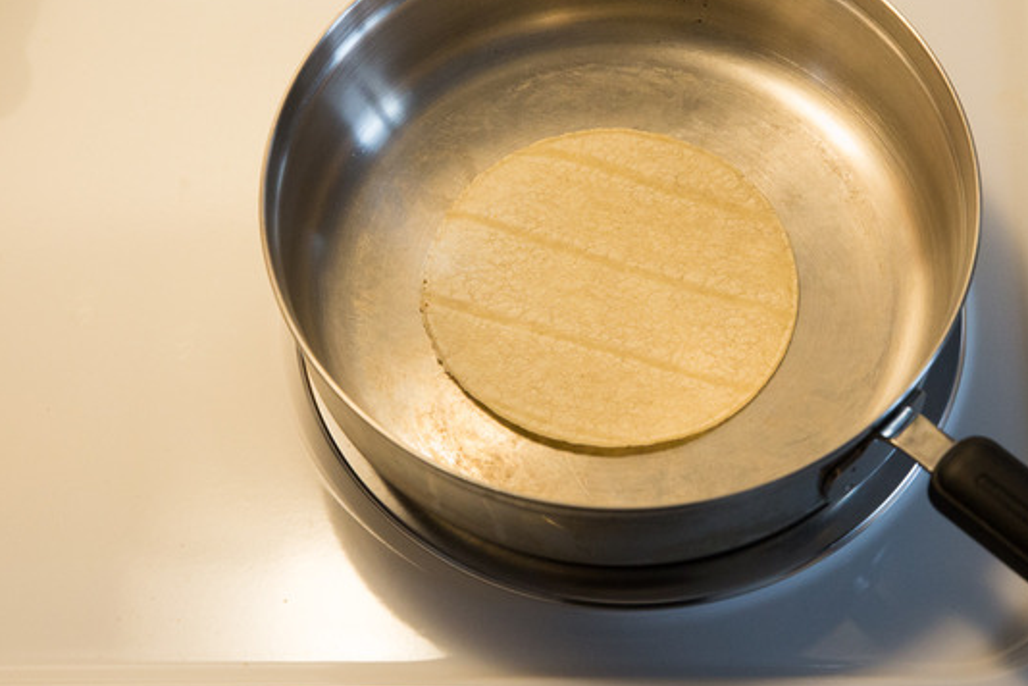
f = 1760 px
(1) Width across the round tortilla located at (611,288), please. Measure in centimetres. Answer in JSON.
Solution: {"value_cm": 14.3}
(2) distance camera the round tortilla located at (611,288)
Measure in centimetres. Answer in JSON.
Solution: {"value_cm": 67.7}
